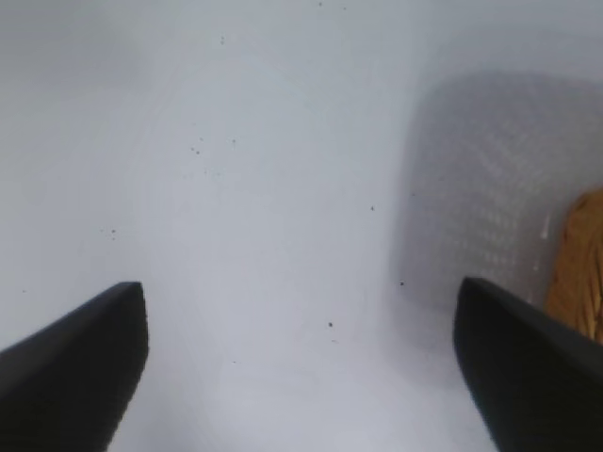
Range to the spot at pixel (x=178, y=153)?
Answer: about 11.3 inches
please estimate depth for the spot at pixel (x=440, y=88)
Answer: about 11.0 inches
distance from camera to the spot at pixel (x=194, y=202)?
Answer: about 11.5 inches
Using depth, how far is the spot at pixel (x=563, y=122) from the spot at pixel (x=194, y=202)?
Answer: about 8.7 inches
How far back from the lens is the spot at pixel (x=70, y=29)?
Answer: about 10.6 inches
